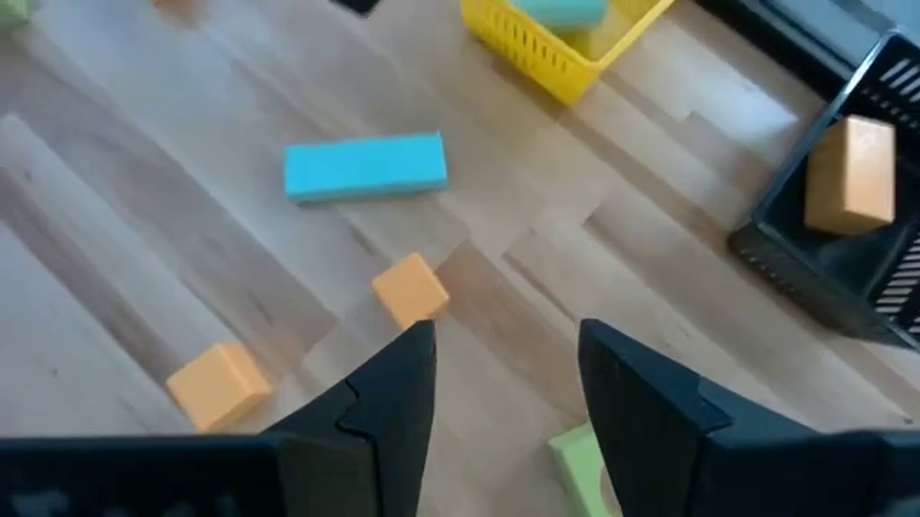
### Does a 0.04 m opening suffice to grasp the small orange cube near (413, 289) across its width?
Yes.

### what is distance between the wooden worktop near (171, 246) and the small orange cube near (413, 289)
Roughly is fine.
Close to 0.14 m.

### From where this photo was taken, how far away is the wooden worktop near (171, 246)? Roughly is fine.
About 0.26 m from the camera.

